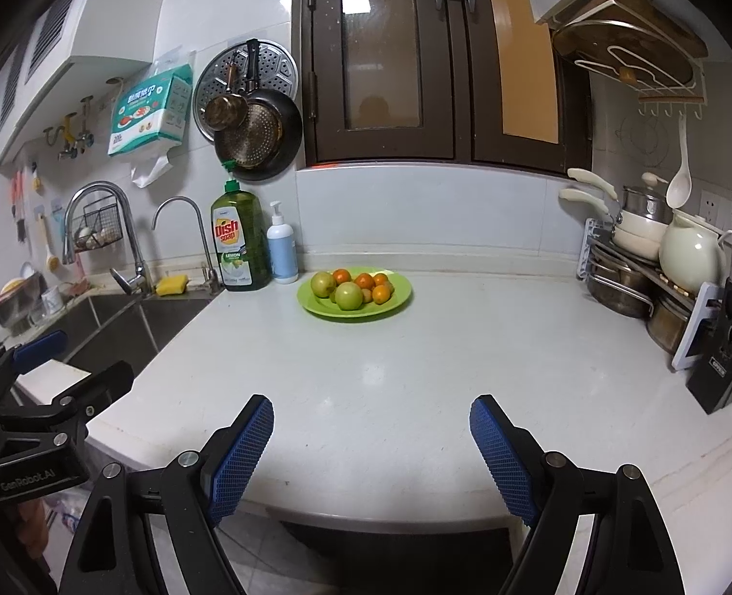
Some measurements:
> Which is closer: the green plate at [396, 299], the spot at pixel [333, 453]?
The spot at pixel [333, 453]
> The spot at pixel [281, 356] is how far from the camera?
425 mm
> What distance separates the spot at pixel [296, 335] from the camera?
474 mm
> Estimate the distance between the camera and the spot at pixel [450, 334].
458 mm
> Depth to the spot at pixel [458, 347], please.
428 mm
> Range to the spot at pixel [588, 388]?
314 mm
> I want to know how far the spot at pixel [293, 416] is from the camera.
320 mm
